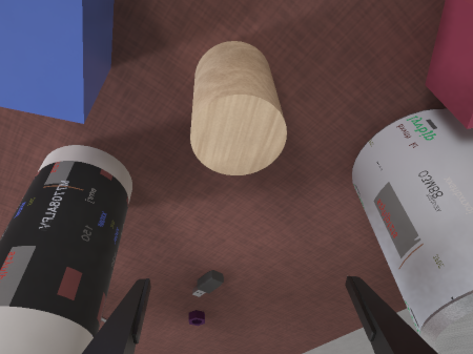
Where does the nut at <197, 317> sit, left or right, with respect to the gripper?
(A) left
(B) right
(A)
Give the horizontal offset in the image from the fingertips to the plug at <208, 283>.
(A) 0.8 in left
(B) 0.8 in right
(A)
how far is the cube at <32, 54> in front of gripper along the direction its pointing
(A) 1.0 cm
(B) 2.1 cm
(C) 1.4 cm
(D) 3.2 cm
(D)
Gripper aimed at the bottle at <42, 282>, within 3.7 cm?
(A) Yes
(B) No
(B)
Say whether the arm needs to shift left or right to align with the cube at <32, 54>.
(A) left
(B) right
(A)
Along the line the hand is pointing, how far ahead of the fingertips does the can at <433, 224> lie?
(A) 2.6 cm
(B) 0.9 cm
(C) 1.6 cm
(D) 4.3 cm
(A)
